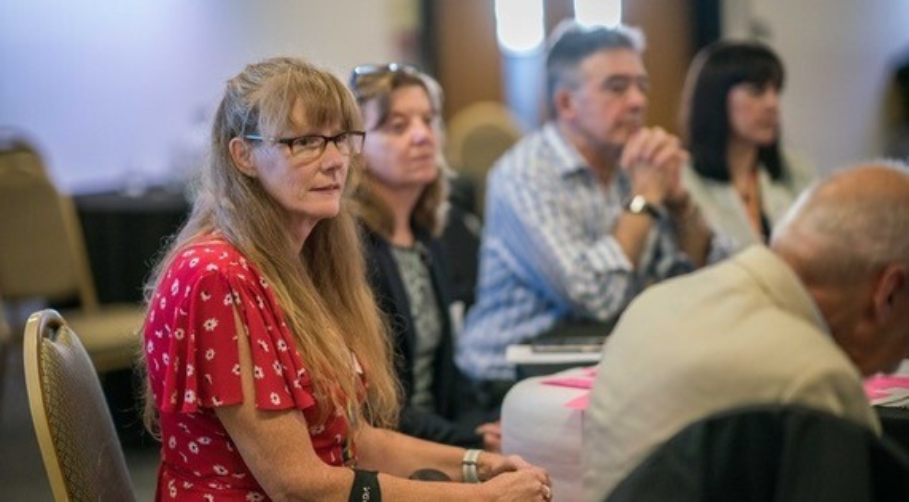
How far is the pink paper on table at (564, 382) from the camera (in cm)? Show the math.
Edges: (541, 382), (592, 383)
Real size ≈ 8.3 cm
Size in the image = √((592 - 541)² + (383 - 382)²) = 51 px
Focal length ≈ 2760 px
Distance from the camera = focal length · real size / size in the image = 2760 · 8.3 / 51 = 449.2 cm
